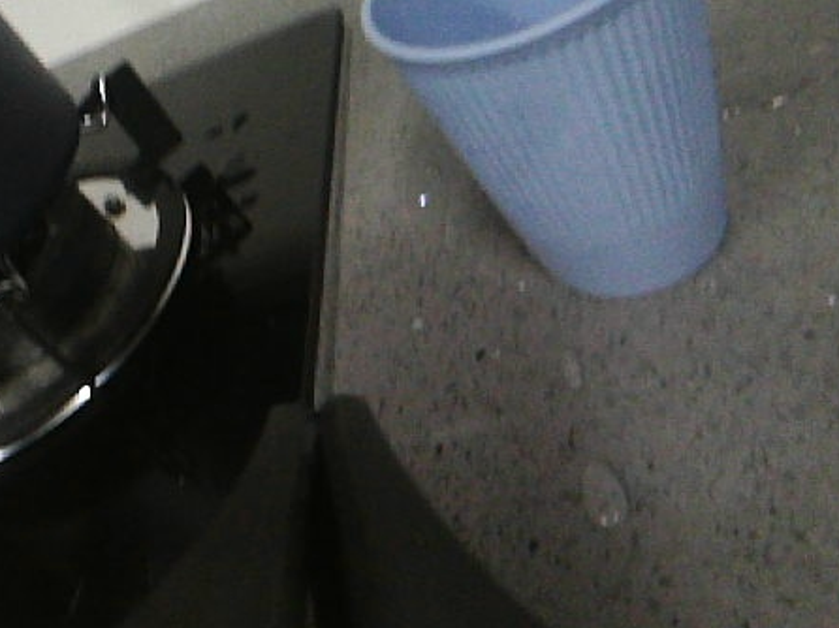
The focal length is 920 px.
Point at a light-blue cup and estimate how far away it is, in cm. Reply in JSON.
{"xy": [518, 49], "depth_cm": 19.7}
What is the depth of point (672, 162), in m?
0.23
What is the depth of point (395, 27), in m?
0.24
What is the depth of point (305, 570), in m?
0.08
